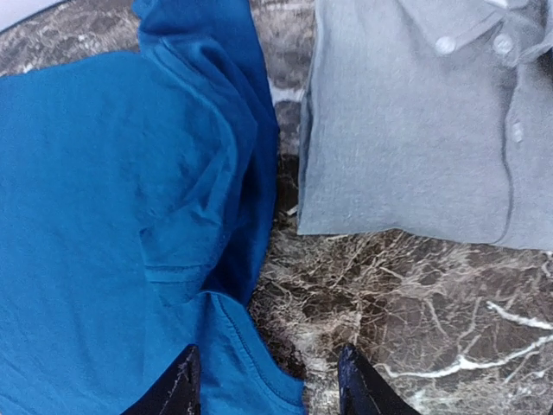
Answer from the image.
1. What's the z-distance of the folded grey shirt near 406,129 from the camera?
15.1 cm
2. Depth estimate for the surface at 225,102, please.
16.6 cm
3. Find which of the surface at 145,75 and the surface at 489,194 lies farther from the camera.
The surface at 145,75
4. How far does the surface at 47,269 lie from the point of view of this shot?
21.2 cm
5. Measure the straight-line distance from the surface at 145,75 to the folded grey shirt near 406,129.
18.7 cm
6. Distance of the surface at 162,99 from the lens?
19.6 cm
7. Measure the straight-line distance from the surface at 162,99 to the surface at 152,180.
5.9 cm
